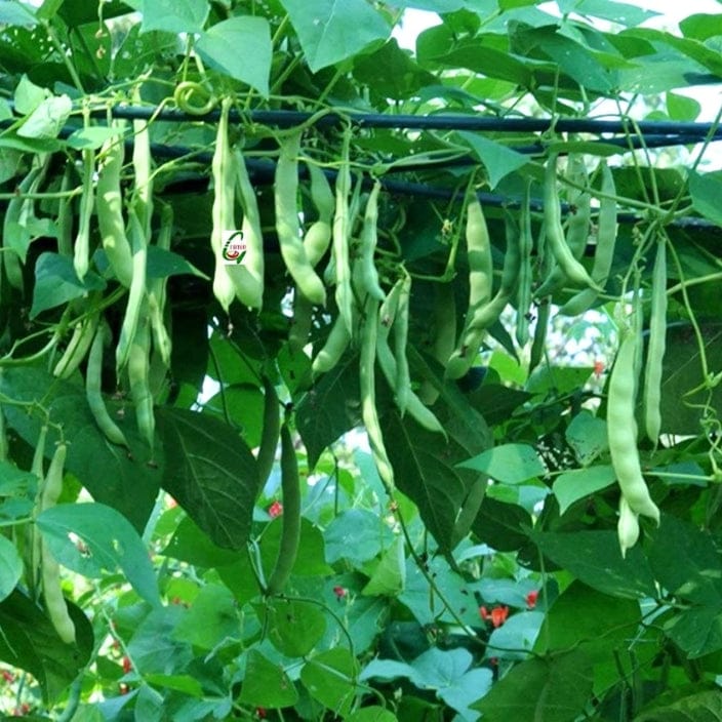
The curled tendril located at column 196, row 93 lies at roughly 1.55 m from the camera.
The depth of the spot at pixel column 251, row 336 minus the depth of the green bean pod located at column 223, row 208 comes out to 0.33 m.
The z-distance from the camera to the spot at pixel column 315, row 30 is 1.39 m.
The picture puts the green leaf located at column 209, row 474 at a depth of 1.68 m.
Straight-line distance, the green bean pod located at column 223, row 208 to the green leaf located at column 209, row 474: 0.29 m.
